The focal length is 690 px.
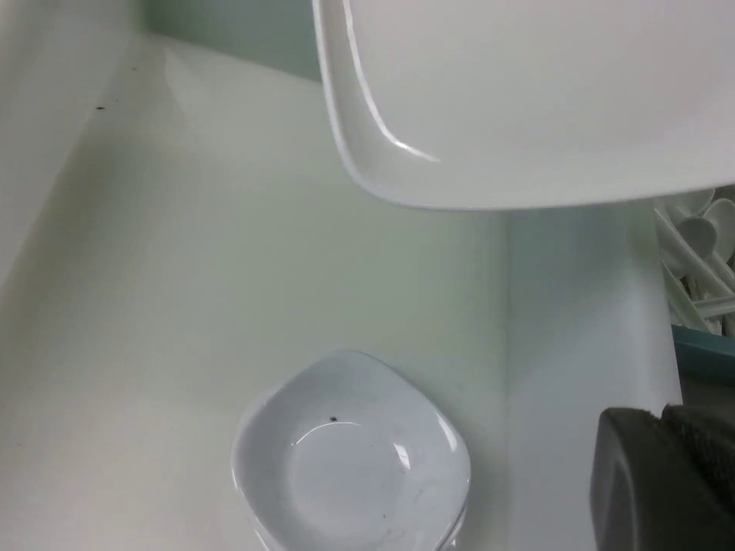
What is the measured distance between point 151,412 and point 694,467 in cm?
36.2

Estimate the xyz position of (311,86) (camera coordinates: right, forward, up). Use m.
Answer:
(-0.047, 0.598, 0.162)

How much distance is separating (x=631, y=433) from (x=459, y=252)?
0.438 m

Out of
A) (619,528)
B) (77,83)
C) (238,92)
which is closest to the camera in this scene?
(619,528)

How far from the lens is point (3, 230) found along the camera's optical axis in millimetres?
418

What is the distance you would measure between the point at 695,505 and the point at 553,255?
39.4 centimetres

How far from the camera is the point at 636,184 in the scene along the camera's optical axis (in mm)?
266

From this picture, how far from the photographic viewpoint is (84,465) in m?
0.384

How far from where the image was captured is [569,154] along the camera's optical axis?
0.276m

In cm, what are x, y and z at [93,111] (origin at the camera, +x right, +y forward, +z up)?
(-20.2, 52.1, 12.2)

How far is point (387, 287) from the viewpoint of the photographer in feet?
1.653

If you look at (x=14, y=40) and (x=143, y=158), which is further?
(x=143, y=158)

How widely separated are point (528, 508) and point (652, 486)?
0.341 metres

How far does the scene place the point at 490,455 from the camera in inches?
17.76

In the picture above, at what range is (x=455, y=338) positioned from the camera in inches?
19.45

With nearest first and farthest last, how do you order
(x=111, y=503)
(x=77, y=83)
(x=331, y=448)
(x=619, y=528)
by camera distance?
(x=619, y=528) < (x=111, y=503) < (x=331, y=448) < (x=77, y=83)

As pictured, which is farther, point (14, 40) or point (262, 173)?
point (262, 173)

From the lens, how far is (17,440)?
38.2 cm

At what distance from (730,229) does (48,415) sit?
20.90 inches

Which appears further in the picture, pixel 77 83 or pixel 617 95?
pixel 77 83

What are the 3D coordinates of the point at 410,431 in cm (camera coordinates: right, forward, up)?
(2.8, 44.4, -10.1)

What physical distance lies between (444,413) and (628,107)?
0.247 meters

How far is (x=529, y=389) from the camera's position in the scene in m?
0.450
